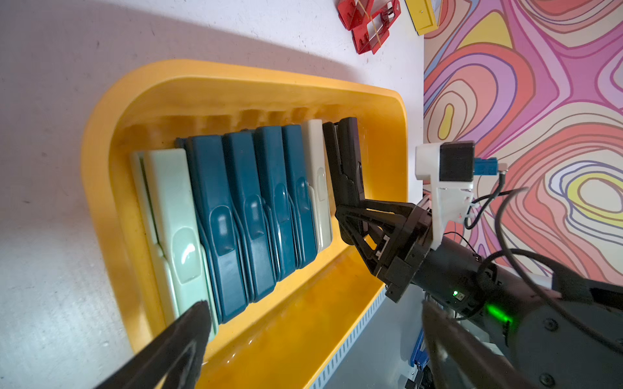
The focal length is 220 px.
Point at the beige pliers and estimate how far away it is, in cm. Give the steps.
Location: (316, 168)
Endpoints: (311, 120), (324, 249)
Span in pixels = √((324 - 311)² + (249 - 120)²) = 130 px
True span ≈ 13.4 cm
Distance = focal length × true span / span in pixels = 220 × 13.4 / 130 = 22.7 cm
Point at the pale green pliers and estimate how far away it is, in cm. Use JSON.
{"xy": [171, 208], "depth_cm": 13.4}
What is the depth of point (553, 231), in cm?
53.8
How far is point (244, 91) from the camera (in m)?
0.146
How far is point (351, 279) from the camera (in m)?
0.307
